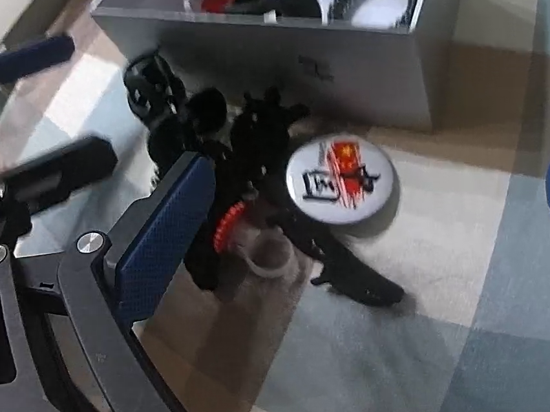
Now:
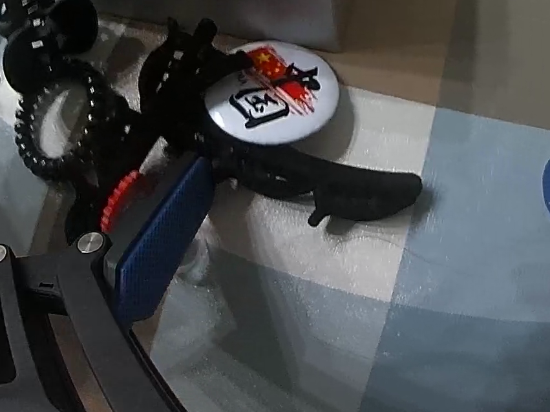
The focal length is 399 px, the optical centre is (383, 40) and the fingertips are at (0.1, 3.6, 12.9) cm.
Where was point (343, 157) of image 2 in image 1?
[437, 215]
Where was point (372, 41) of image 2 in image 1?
[460, 122]
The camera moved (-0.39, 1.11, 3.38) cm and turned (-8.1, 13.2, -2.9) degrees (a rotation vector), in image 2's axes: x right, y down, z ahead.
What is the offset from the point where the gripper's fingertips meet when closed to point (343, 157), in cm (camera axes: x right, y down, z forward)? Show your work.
In image 1: (437, 215)
Lens distortion: too large to triangulate
Depth ≈ 11.8 cm
Right of the camera = (x - centre x) * depth / focal length = (343 - 383) * 11.8 / 399 = -1.2 cm
Down from the camera = (y - centre y) * depth / focal length = (157 - 40) * 11.8 / 399 = 3.5 cm
From the fingertips = (right, down, depth) - fingertips = (-1.2, 3.5, 11.8) - (0.1, 3.6, 12.9) = (-1.3, -0.1, -1.1) cm
Between the fingers? yes
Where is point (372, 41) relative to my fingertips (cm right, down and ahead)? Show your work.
In image 1: (460, 122)
Lens distortion: small
Corrected for the turn = (460, 122) rotated by (8.1, -13.2, 2.9) degrees = (364, 65)
Disparity in y = 65 - 41 = 24 px
Pixels from centre = 65 - 40 = 25 px
Depth = (focal length * move down - pixels from centre * move ahead) / disparity = (399 * 1.11 - 25 * 3.38) / 24 = (442.89 - 84.5) / 24 = 358.39 / 24 = 14.9 cm
Right of the camera = (x - centre x) * depth / focal length = (372 - 383) * 14.9 / 399 = -0.4 cm
Down from the camera = (y - centre y) * depth / focal length = (41 - 40) * 14.9 / 399 = 0.0 cm
From the fingertips = (right, down, depth) - fingertips = (-0.4, 0.0, 14.9) - (0.1, 3.6, 12.9) = (-0.5, -3.6, 2.0) cm
Between the fingers? no
